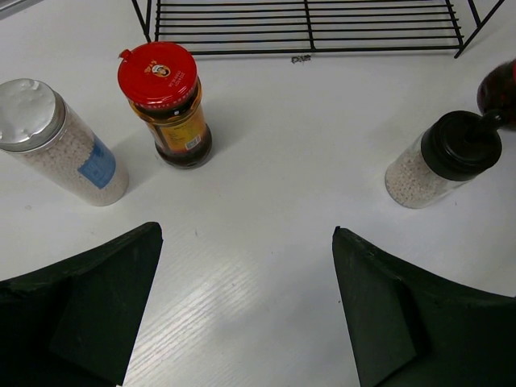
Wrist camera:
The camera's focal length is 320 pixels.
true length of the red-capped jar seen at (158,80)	14cm
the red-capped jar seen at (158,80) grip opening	6cm
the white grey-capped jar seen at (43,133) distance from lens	23cm
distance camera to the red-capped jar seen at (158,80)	26cm
